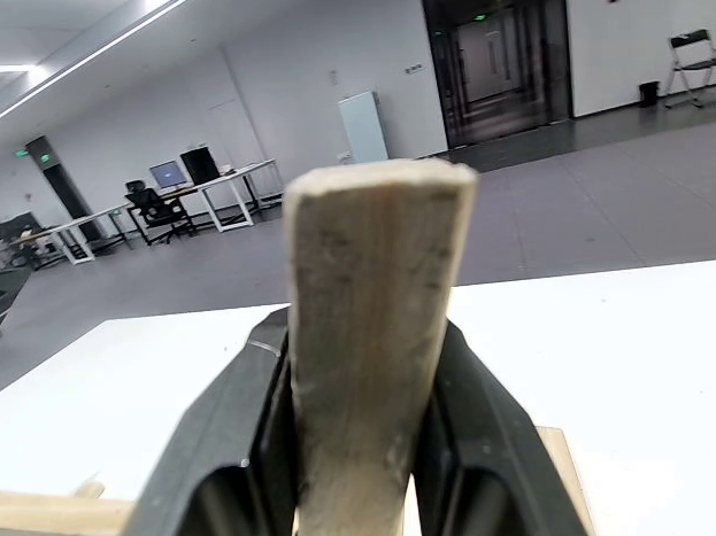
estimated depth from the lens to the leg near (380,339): 5.6 cm
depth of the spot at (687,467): 19.7 cm
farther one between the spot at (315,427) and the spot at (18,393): the spot at (18,393)
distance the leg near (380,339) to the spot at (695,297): 40.8 cm
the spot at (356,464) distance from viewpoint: 6.3 cm
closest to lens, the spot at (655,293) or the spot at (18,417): the spot at (655,293)
